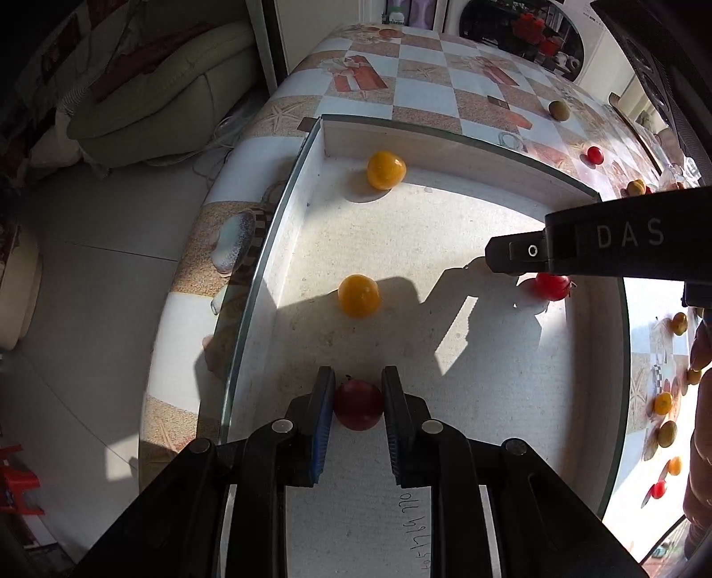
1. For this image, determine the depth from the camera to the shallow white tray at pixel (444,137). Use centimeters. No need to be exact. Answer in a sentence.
Looking through the camera, the shallow white tray at pixel (444,137) is about 14 cm away.
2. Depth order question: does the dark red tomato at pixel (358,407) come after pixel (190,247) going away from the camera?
No
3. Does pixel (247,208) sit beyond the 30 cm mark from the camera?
No
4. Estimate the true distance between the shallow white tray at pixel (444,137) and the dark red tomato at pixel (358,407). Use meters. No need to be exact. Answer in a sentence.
The shallow white tray at pixel (444,137) and the dark red tomato at pixel (358,407) are 0.16 m apart.
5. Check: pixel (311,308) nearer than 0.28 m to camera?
Yes
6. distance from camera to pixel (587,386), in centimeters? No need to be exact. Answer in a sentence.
Measured from the camera, pixel (587,386) is 13 cm away.
